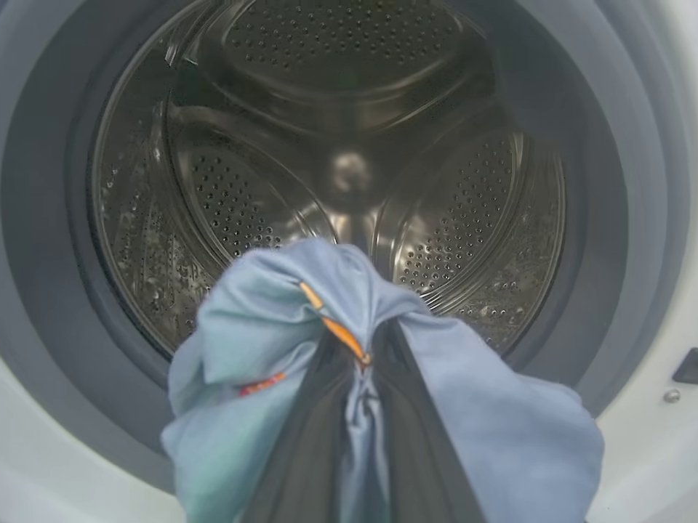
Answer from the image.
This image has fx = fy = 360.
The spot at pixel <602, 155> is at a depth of 14 cm.
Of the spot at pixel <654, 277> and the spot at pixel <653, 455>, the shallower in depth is the spot at pixel <654, 277>.
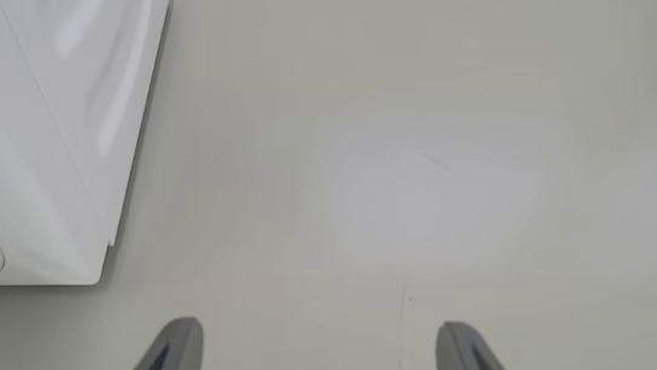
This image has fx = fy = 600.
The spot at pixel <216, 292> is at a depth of 44 cm.
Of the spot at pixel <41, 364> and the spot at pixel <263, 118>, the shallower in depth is the spot at pixel <41, 364>.
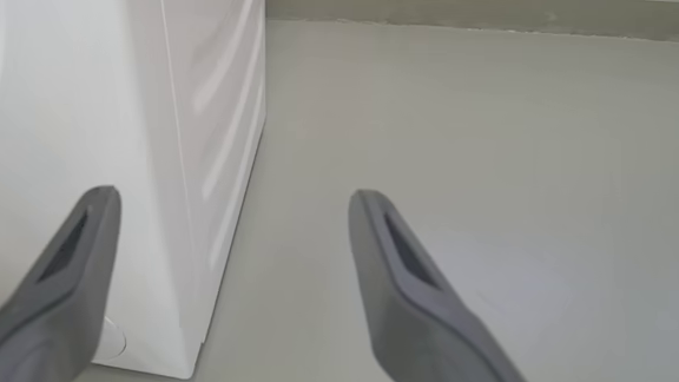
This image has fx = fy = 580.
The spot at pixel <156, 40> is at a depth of 31 cm.
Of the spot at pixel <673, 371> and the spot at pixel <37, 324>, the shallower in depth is the spot at pixel <37, 324>.
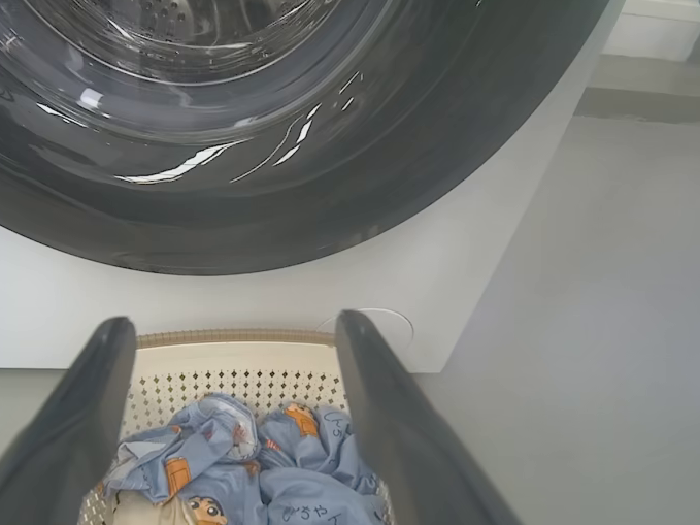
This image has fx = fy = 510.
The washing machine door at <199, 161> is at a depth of 34 cm.
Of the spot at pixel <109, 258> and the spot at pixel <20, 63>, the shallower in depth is the spot at pixel <20, 63>.
